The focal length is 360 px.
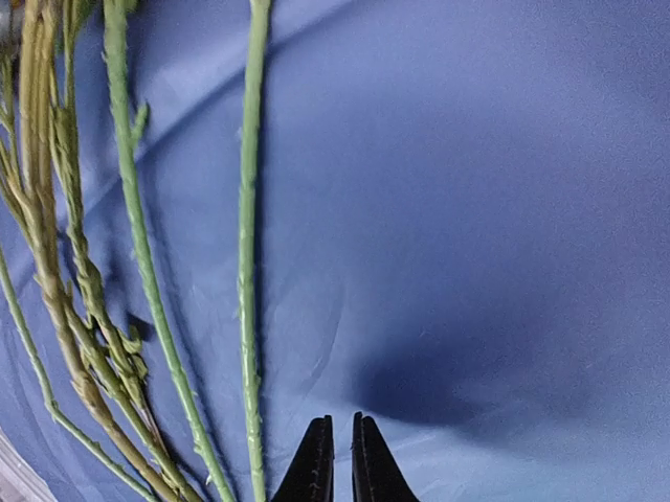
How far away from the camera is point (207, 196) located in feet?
0.344

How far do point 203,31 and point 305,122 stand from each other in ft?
0.163

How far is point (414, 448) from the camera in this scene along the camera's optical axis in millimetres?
107

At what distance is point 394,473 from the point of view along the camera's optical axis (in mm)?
64

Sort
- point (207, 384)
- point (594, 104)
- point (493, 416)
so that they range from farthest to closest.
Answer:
point (207, 384)
point (493, 416)
point (594, 104)

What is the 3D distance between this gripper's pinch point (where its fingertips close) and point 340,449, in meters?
0.025

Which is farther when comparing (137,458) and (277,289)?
(137,458)

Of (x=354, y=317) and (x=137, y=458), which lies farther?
(x=137, y=458)

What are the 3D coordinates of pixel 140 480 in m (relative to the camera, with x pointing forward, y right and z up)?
(0.151, -0.110, -0.130)

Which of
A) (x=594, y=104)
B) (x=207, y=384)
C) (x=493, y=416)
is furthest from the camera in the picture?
(x=207, y=384)

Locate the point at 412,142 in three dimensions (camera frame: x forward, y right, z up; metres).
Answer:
(0.089, 0.020, 0.028)

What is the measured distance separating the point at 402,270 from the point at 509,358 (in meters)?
0.042

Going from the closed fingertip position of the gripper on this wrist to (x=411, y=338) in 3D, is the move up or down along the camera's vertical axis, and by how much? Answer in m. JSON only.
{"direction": "up", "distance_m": 0.027}

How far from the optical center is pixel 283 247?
102 millimetres

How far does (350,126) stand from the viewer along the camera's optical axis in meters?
0.091

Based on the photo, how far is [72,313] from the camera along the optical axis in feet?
0.397

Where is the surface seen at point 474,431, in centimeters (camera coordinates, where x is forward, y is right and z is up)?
(10.0, 4.5, -5.9)

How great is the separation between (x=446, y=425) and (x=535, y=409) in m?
0.030

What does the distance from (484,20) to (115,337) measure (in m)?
0.170

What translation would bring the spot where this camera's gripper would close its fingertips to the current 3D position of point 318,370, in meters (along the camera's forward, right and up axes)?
(0.015, -0.007, 0.014)

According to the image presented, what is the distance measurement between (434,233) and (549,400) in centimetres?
6.6

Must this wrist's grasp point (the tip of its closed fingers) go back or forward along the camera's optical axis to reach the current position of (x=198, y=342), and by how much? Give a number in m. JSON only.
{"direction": "forward", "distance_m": 0.023}

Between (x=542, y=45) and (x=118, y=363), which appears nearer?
(x=542, y=45)

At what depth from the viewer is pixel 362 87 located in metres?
0.088

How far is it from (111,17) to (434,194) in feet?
0.434

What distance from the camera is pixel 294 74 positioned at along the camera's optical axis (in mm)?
92

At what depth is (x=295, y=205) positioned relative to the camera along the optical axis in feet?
0.325
